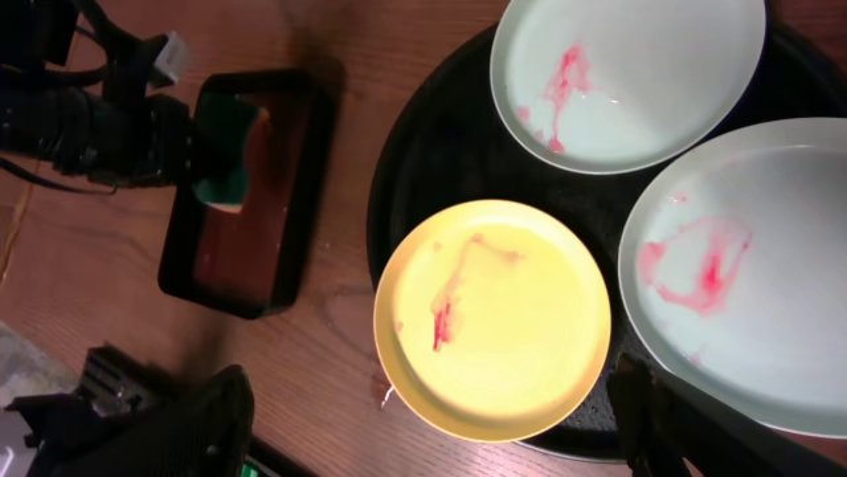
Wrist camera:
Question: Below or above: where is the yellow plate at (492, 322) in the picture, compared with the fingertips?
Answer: above

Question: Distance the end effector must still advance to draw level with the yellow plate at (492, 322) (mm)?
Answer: 221 mm

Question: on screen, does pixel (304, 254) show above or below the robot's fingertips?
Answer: above

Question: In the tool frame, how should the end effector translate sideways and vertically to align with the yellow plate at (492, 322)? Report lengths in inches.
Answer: 2 in right, 6 in down

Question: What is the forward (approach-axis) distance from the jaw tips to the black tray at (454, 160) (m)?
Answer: 0.32 m

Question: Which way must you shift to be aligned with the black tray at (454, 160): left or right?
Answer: right

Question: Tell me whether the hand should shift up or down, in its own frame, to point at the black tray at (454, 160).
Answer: down

